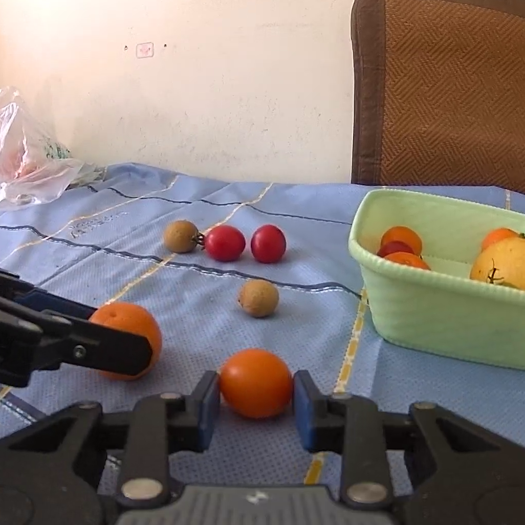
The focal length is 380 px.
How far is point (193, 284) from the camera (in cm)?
26.4
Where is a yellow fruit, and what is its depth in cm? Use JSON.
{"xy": [514, 262], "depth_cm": 17.5}
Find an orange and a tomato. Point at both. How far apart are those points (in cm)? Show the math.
Orange: pixel (256, 382), depth ≈ 14.0 cm
Tomato: pixel (267, 241), depth ≈ 28.7 cm
Gap across the image ≈ 7.2 cm
Depth gap = 28.7 − 14.0 = 14.7 cm
Straight-line distance = √(gap across the image² + depth gap²) = √(7.2² + 14.7²) = 16.4 cm
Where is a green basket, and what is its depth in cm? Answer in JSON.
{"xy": [435, 310], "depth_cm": 17.0}
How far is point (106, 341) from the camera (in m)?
0.143
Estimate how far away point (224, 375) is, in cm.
14.5
